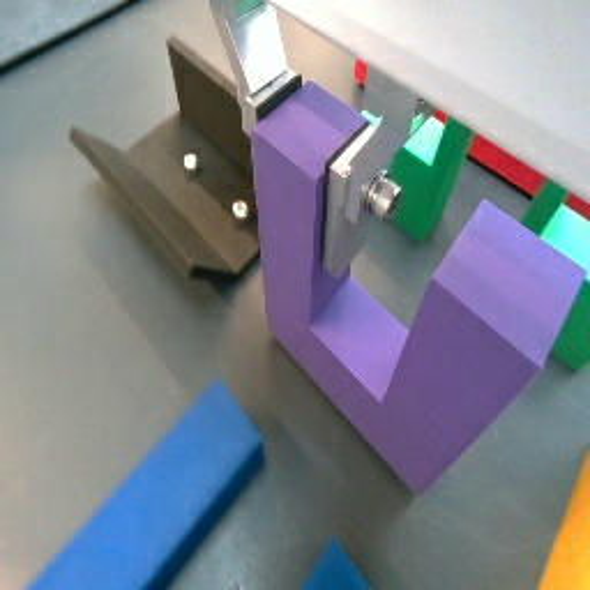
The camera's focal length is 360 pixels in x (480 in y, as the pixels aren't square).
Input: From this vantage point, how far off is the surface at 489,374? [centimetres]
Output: ~9.8 cm.
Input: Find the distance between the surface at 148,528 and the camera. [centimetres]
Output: ~13.7 cm.
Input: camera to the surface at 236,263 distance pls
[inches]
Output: ~8.6 in.
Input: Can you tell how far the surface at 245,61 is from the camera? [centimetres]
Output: ~12.0 cm.
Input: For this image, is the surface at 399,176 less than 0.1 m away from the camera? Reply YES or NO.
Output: NO.
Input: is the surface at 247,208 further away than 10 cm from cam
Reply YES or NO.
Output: YES.
